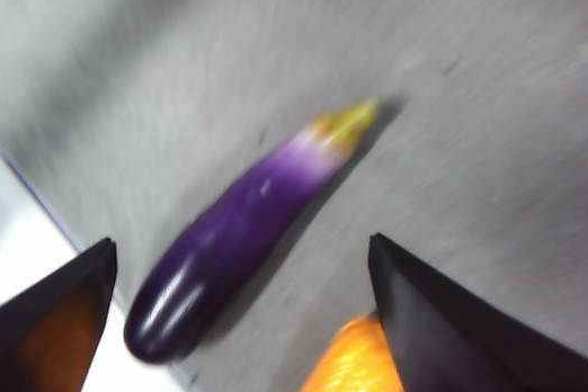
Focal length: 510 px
Is the corn in the direction the gripper goes when it moves left in the camera image? -> no
Name the side of the corn where the eggplant isn't, left or right. -> right
In a Cartesian frame with y pointing up over the image, would subtracting the y of the corn from the y of the eggplant give a negative or positive number? -> positive
If you slide a sheet of paper down over the printed photo from its top edge, which of the corn or the eggplant gets hidden first? -> the eggplant
